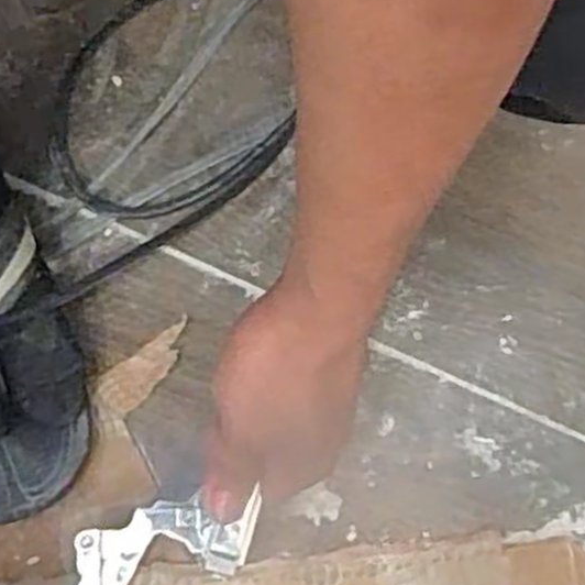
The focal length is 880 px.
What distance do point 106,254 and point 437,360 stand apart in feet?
0.629

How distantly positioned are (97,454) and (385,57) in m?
0.276

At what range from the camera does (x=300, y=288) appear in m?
0.358

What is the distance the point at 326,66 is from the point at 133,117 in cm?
26.5

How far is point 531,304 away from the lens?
0.468 m

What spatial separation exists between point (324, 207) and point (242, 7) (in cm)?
26.2

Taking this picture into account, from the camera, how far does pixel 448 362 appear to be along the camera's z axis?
0.464 m

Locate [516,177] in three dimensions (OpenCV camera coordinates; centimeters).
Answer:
(12.8, -6.6, 49.2)

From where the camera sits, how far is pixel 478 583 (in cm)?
42.1

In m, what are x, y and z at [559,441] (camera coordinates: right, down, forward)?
(0.137, 0.077, 0.445)

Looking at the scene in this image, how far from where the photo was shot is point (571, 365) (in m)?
0.456

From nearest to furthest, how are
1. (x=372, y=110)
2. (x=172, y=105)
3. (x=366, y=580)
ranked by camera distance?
(x=372, y=110), (x=366, y=580), (x=172, y=105)

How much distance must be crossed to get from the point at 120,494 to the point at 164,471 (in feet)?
0.077

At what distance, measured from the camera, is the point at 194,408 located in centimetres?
46.2

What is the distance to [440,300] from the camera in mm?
474

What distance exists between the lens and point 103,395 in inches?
18.39

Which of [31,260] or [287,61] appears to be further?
[287,61]

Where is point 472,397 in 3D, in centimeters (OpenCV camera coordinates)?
(9.4, 5.5, 45.6)

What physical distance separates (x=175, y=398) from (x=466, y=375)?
0.503 ft

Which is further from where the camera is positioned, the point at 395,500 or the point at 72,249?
the point at 72,249

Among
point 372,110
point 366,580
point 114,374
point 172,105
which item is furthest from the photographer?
point 172,105

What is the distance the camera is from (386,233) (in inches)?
12.85

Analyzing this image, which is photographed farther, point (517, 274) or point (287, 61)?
point (287, 61)
